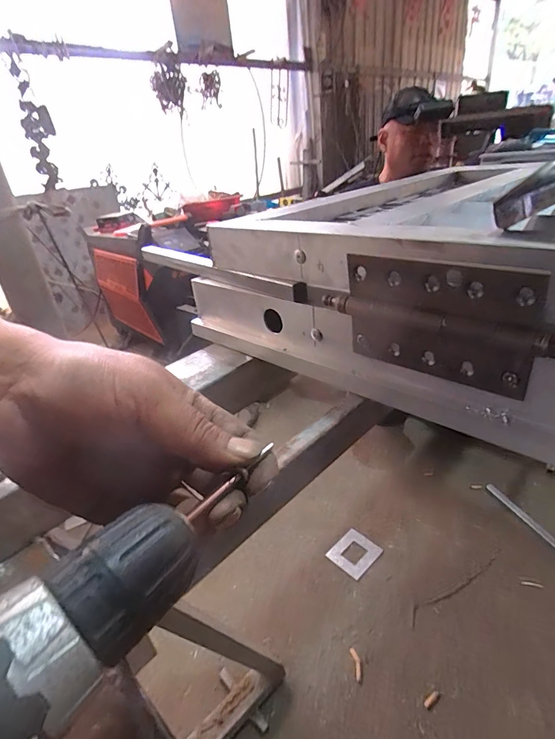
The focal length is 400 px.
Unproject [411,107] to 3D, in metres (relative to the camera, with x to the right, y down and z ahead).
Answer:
(0.458, -0.896, 1.372)

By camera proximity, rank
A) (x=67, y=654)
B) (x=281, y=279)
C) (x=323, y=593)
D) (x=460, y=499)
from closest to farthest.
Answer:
(x=67, y=654), (x=281, y=279), (x=323, y=593), (x=460, y=499)

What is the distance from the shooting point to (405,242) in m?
0.31

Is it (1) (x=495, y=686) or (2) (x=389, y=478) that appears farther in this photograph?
(2) (x=389, y=478)

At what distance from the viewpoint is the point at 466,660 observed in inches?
35.08

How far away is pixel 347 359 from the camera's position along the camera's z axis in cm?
40.1

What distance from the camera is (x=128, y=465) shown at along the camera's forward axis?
0.20 metres

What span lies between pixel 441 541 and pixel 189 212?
2.20 metres

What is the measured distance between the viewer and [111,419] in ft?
0.60

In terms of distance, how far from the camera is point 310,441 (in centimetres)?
34.2

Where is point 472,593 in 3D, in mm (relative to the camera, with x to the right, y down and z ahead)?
(494, 568, 1016)

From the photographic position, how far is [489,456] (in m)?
1.38

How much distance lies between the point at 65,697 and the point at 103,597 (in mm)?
25

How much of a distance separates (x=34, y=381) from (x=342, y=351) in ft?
0.93

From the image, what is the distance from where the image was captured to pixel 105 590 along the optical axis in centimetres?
12.9

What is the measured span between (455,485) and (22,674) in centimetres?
144.7

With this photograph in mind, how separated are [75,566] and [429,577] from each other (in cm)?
115.2

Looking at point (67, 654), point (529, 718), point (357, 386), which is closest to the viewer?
point (67, 654)

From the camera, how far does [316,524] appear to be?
1.19 metres

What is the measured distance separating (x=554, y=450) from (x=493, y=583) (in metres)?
0.94

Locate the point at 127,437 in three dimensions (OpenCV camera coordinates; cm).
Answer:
(-7.0, 3.2, 18.8)

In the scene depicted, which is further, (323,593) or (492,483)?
(492,483)

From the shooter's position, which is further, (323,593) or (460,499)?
(460,499)
